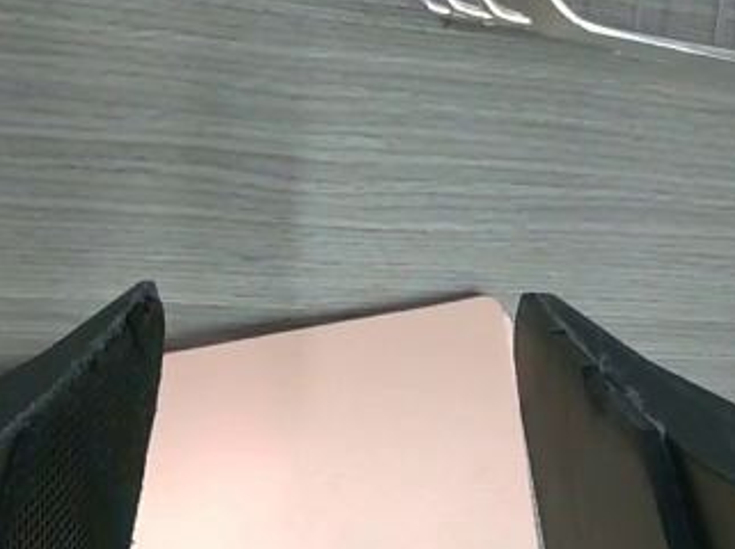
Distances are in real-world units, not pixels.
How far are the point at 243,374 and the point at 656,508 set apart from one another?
0.617 feet

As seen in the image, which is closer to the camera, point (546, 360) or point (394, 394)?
point (546, 360)

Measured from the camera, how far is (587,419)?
10.7 cm

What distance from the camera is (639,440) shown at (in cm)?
8.9

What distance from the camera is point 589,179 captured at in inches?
11.59

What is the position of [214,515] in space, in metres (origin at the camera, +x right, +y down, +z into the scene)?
(-0.044, 0.069, 0.264)

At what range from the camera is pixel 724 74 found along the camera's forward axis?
0.999 ft

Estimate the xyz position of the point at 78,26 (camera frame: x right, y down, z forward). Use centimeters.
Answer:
(-8.0, -6.9, 24.2)

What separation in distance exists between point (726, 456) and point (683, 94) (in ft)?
0.805

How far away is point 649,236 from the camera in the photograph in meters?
0.303

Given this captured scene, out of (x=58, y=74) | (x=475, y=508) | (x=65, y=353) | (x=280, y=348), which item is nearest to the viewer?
(x=65, y=353)

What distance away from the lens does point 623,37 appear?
0.287 meters

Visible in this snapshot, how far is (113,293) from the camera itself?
0.838 feet

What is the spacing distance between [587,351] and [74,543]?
6.4 centimetres

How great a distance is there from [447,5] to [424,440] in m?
0.134

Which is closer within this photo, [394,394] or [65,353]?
[65,353]

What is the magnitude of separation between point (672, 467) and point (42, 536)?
0.061m

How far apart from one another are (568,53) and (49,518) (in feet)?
0.776

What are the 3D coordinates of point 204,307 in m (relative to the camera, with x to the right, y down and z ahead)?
(-0.047, 0.009, 0.263)

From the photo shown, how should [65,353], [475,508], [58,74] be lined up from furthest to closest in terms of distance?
[475,508] > [58,74] > [65,353]

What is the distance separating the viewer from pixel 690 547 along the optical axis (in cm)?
7.8

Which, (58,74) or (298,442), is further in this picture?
(298,442)

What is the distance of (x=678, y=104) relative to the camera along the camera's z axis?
300mm
